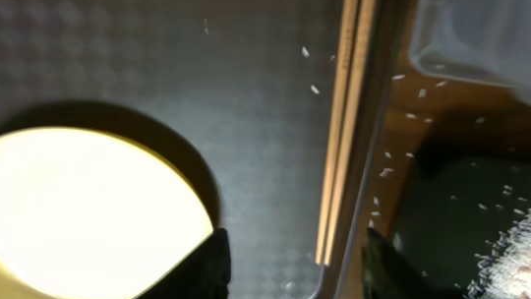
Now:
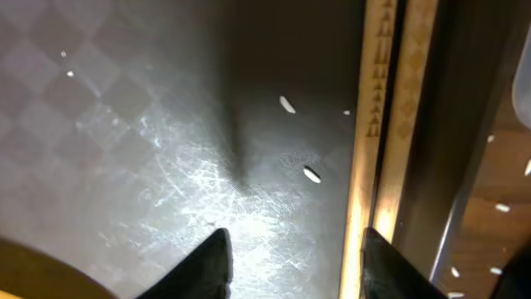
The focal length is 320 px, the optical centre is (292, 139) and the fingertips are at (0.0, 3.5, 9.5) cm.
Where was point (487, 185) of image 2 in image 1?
[397, 102]
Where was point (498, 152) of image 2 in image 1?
[401, 85]
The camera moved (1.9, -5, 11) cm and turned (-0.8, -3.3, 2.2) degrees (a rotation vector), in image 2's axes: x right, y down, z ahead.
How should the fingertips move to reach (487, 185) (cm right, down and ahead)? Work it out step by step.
Same point in image 1: (397, 102)
Lens distortion: small
Without the rotation = (397, 102) rotated by (0.8, 3.3, -2.2) degrees = (416, 92)
Disparity in y = 92 - 185 = -93 px
Pixels from centre = 92 - 139 = -47 px
Depth = (focal length * move down - pixels from centre * move ahead) / disparity = (320 * (-5) - (-47) * 11) / (-93) = (-1600 - (-517)) / (-93) = -1083 / (-93) = 11.6 cm
Right of the camera = (x - centre x) * depth / focal length = (487 - 292) * 11.6 / 320 = 7.1 cm
Down from the camera = (y - centre y) * depth / focal length = (185 - 139) * 11.6 / 320 = 1.7 cm
Offset = (right, down, depth) - fingertips = (7.1, 1.7, 11.6) - (0.0, 3.5, 9.5) = (7.1, -1.8, 2.1) cm
If I closed now, would that point be between the fingertips? no
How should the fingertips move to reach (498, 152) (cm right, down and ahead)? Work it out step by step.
Same point in image 1: (401, 85)
Lens distortion: small
Without the rotation = (401, 85) rotated by (0.8, 3.3, -2.2) degrees = (420, 75)
Disparity in x = 420 - 498 = -78 px
Pixels from centre = 420 - 292 = 128 px
Depth = (focal length * move right - pixels from centre * move ahead) / disparity = (320 * 1.9 - 128 * 11) / (-78) = (608 - 1408) / (-78) = -800 / (-78) = 10.3 cm
Right of the camera = (x - centre x) * depth / focal length = (498 - 292) * 10.3 / 320 = 6.6 cm
Down from the camera = (y - centre y) * depth / focal length = (152 - 139) * 10.3 / 320 = 0.4 cm
Offset = (right, down, depth) - fingertips = (6.6, 0.4, 10.3) - (0.0, 3.5, 9.5) = (6.6, -3.1, 0.8) cm
If I closed now, would that point be between the fingertips? no
